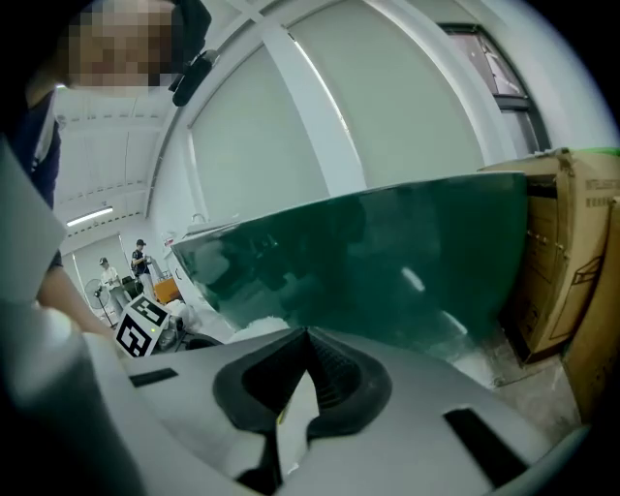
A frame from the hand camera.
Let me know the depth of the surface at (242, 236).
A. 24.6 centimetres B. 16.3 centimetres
A
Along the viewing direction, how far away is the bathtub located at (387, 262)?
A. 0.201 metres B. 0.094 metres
A
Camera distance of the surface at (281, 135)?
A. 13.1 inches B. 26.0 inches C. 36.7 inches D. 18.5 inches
C
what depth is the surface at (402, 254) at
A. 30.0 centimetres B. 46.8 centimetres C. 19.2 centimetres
C
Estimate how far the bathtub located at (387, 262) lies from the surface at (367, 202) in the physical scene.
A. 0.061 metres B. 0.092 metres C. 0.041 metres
B
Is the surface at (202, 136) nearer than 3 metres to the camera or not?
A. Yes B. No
A
